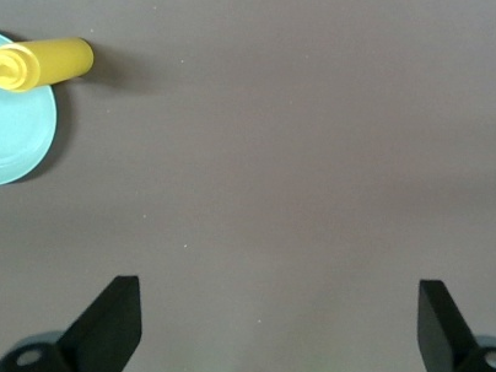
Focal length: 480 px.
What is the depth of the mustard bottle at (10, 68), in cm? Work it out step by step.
Physical size ≈ 4.7 cm
Opposite edges: (4, 44), (17, 93)
Size in the image = √((17 − 4)² + (93 − 44)²) = 51 px
Depth = focal length × physical size / size in the image = 480 × 4.7 / 51 = 44.2 cm
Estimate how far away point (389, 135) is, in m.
0.62
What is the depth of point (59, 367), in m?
0.10
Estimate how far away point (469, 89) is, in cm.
61.2
